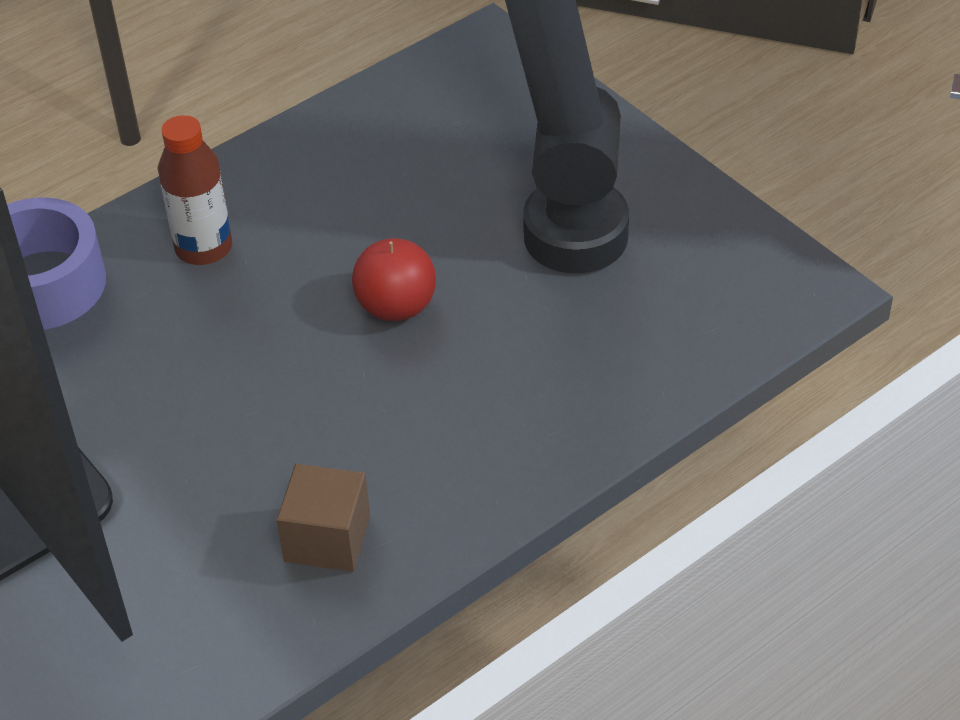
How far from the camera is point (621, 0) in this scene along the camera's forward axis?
8.828ft

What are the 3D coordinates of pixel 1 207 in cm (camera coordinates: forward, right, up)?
(87.5, -22.2, 7.1)

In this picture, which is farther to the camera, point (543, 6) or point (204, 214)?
point (204, 214)

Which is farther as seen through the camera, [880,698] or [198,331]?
[198,331]

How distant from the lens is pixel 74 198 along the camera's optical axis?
8.168 feet

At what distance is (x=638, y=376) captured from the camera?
4.716 feet

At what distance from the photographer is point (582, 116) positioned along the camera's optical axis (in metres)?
1.41

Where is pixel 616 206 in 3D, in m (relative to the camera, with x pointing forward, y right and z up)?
(1.513, 0.109, 0.123)

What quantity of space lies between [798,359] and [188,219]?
490 millimetres

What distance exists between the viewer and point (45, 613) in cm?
130.6

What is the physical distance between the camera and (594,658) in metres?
0.98

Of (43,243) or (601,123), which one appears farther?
(43,243)

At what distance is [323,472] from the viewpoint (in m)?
1.32

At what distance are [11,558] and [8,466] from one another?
7.45 inches

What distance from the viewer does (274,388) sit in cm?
144.0

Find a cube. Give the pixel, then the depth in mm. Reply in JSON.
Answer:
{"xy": [324, 517], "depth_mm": 1291}

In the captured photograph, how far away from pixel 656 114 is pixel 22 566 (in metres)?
1.44

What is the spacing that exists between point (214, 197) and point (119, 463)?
23.3cm
